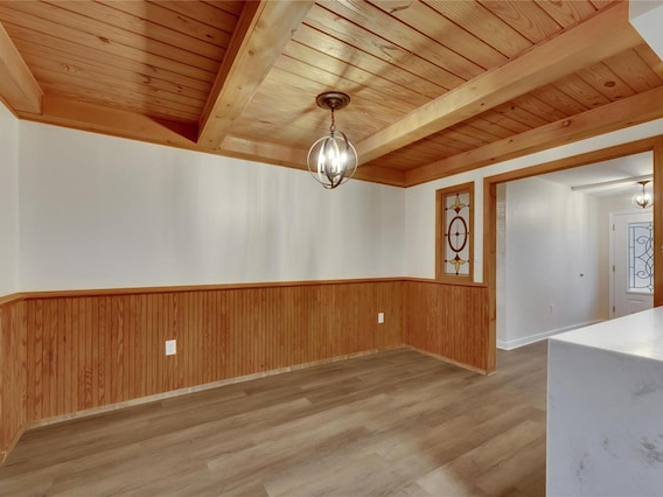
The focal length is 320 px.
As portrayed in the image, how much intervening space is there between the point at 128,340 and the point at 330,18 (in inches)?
103

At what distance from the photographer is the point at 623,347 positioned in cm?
102

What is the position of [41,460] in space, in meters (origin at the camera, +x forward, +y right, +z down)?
(1.84, -1.69, 1.23)

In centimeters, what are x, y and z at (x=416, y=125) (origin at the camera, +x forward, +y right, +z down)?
(241, 64, -93)

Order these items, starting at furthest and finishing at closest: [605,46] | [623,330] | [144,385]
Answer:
[144,385]
[605,46]
[623,330]

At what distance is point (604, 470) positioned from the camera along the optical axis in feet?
3.32

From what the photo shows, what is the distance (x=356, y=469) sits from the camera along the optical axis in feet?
5.85

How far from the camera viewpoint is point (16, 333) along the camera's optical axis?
2.06 meters

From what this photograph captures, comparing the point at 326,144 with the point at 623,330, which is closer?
the point at 623,330

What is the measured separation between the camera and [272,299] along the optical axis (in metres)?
3.19

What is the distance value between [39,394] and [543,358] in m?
4.76

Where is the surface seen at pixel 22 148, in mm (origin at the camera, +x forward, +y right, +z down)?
(2185, -2132, -690)

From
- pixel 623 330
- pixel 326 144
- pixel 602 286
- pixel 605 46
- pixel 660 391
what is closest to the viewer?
pixel 660 391

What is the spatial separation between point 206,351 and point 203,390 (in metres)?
0.33

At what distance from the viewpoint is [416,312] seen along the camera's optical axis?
13.2ft

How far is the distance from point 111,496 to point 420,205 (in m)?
3.76

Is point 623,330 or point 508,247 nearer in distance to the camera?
point 623,330

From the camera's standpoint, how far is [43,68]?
1.89 meters

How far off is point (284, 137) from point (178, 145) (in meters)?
0.91

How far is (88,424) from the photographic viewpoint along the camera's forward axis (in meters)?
2.23

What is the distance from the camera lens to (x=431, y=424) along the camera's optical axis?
7.43 feet

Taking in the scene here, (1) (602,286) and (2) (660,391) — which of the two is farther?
(1) (602,286)

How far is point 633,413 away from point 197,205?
9.55 ft
